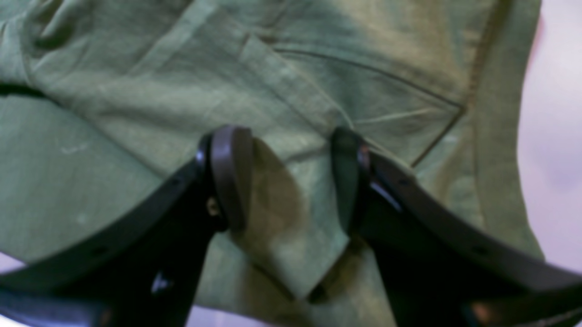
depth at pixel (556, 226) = 107 millimeters.
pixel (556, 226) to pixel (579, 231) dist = 9 millimeters.
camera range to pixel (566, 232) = 106 millimeters.
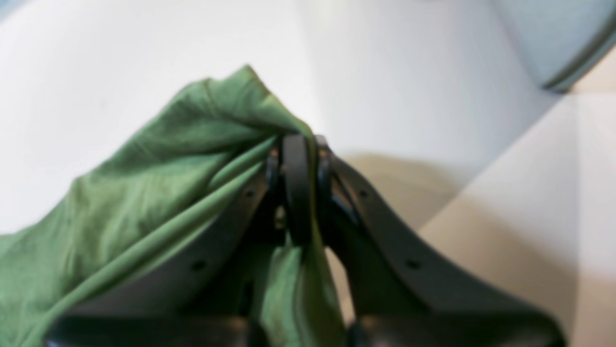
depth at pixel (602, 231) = 152 millimeters.
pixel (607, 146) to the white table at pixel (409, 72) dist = 135 millimeters.
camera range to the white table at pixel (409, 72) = 201 millimeters.
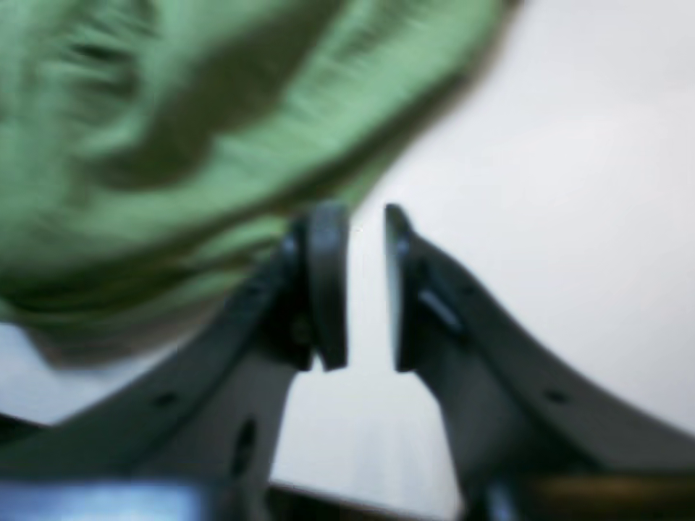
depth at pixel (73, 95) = 217 millimeters.
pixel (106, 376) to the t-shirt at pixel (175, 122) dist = 148 millimeters.
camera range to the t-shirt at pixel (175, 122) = 222 millimeters.
